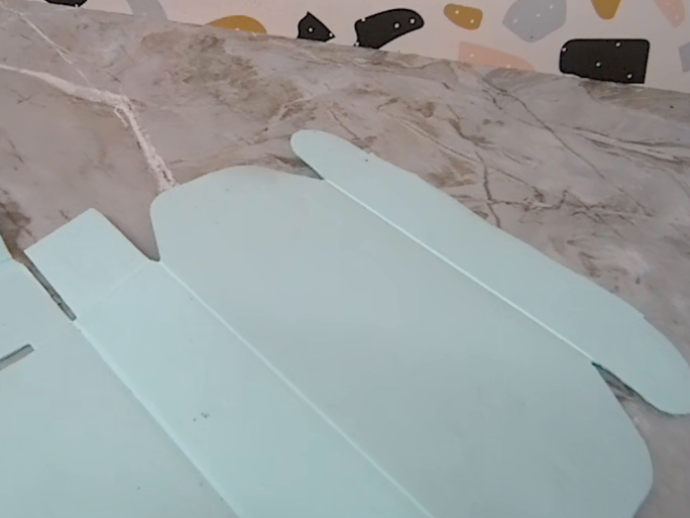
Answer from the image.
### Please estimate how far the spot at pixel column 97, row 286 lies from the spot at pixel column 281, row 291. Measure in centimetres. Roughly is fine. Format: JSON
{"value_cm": 8}

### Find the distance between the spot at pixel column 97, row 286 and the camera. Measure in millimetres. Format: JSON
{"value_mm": 269}

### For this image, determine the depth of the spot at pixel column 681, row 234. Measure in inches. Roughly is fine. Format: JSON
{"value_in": 14}

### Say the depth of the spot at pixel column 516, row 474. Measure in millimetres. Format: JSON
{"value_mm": 238}

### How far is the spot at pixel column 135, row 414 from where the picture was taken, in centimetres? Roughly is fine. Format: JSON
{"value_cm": 23}

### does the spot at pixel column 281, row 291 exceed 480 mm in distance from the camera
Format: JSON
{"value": false}

